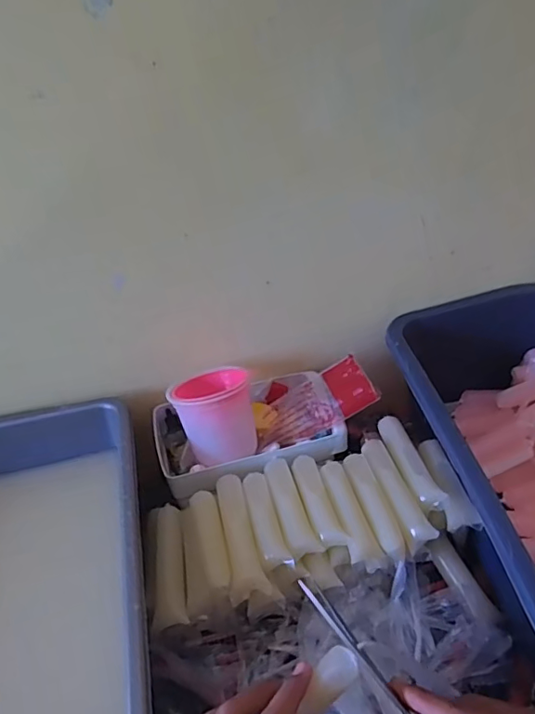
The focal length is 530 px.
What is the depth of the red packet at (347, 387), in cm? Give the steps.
Opposite edges: (336, 363), (364, 410)
True size ~ 5.9 cm
Size in the image = sqrt((364 - 336)**2 + (410 - 363)**2) = 55 px
Distance from the camera = focal length * true size / size in the image = 530 * 5.9 / 55 = 56.9 cm
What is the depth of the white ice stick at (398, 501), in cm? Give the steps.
Opposite edges: (363, 444), (425, 544)
True size ~ 11.5 cm
Size in the image = sqrt((425 - 363)**2 + (544 - 444)**2) = 118 px
Distance from the camera = focal length * true size / size in the image = 530 * 11.5 / 118 = 51.7 cm
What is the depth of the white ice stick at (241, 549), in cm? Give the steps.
Opposite edges: (236, 476), (255, 608)
True size ~ 12.3 cm
Size in the image = sqrt((255 - 236)**2 + (608 - 476)**2) = 133 px
Distance from the camera = focal length * true size / size in the image = 530 * 12.3 / 133 = 49.0 cm
